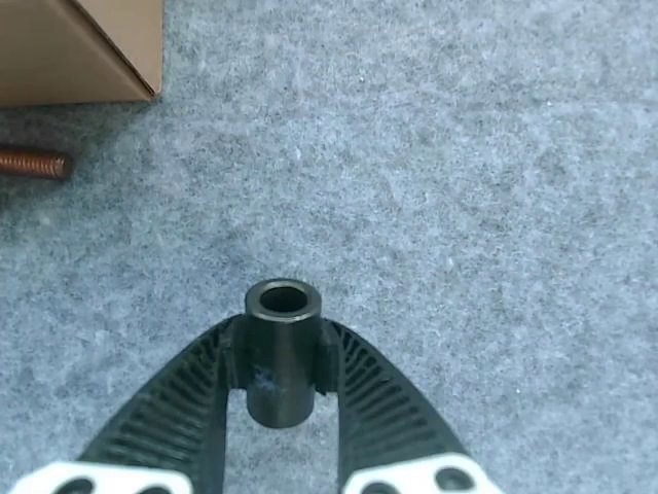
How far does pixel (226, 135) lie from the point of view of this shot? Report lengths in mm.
It's roughly 146 millimeters from the lens.
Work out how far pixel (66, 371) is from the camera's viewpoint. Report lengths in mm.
Around 146 millimeters.
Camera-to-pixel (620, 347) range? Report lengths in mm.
The depth is 139 millimeters.
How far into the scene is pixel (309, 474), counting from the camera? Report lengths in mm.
The camera is 143 millimeters from pixel (309, 474).
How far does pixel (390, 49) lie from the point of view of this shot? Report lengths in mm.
Approximately 147 millimeters.
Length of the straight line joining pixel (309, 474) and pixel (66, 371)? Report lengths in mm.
They're about 83 millimeters apart.
